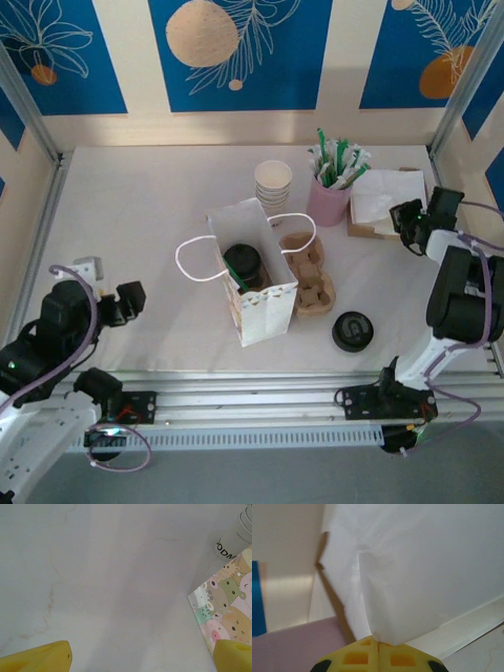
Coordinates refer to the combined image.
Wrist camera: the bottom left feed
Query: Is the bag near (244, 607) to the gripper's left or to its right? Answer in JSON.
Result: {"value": "right"}
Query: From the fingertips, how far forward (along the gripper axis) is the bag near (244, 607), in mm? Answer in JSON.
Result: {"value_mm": 147}
